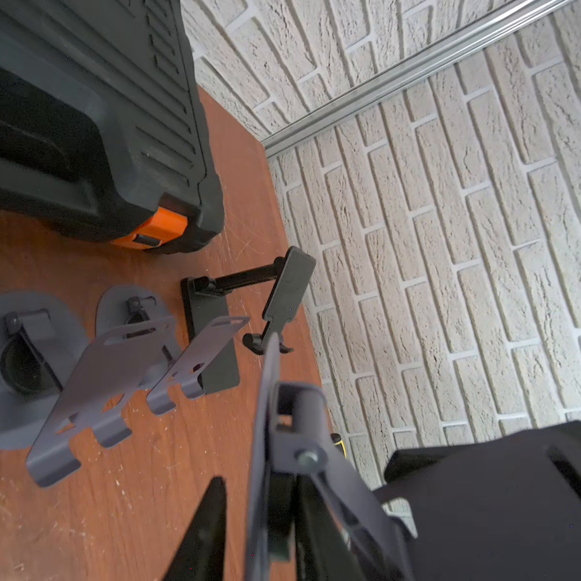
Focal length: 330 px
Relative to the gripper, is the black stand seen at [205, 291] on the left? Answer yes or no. Yes.
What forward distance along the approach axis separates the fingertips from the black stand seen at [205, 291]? ~0.25 metres.
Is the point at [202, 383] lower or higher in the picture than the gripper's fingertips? Higher.
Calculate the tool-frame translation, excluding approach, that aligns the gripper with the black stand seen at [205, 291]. Left by 0.06 metres, down by 0.06 metres.
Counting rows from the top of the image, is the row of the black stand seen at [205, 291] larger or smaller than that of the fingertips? Smaller.
